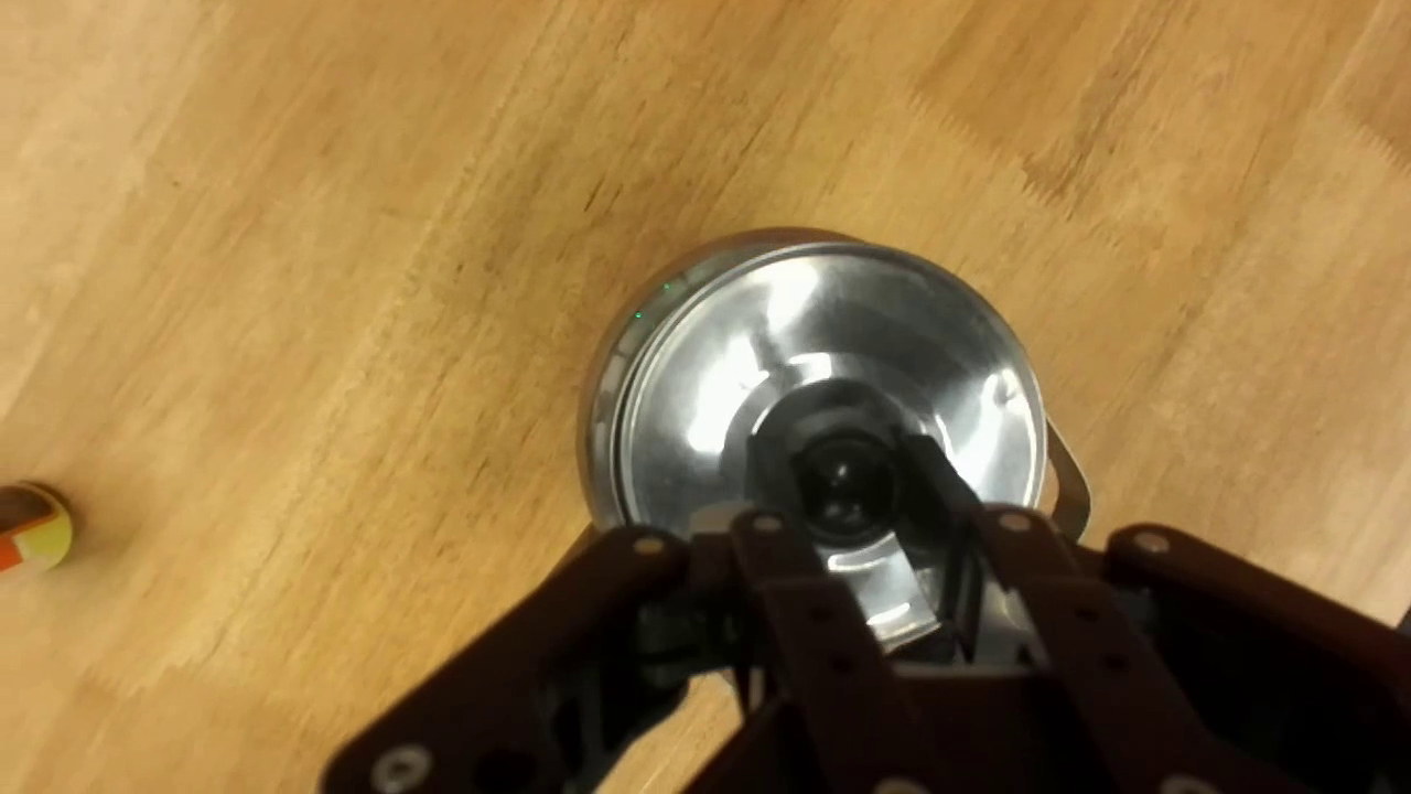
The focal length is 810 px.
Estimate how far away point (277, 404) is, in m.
0.253
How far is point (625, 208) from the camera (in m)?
0.256
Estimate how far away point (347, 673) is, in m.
0.266
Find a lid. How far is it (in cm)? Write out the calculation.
Location: (825, 310)
Opposite edges: (619, 398), (1029, 365)
Size in pixels = sqrt((1029 - 619)^2 + (398 - 365)^2) = 411 px
Real size: about 9.2 cm
Depth = focal length * real size / size in pixels = 810 * 9.2 / 411 = 18.1 cm
